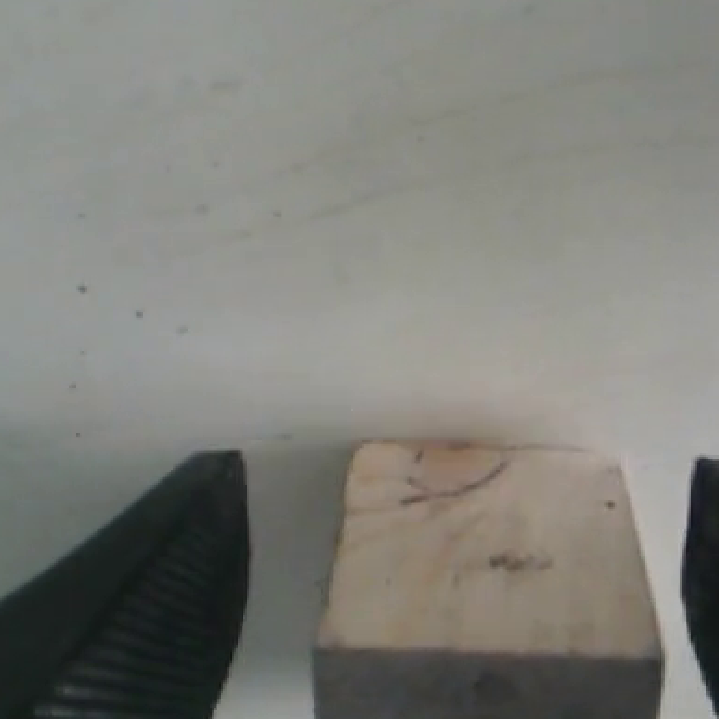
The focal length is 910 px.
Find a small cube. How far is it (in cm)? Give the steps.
Position in the image: (489, 593)
Edges: (326, 603), (653, 603)
Span in pixels = 653 − 326 = 327 px
Real span ≈ 3.7 cm
Distance = focal length × real span ÷ span in pixels = 910 × 3.7 ÷ 327 = 10.3 cm
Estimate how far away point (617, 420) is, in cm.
13.5
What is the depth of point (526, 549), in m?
0.113
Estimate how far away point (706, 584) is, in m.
0.110
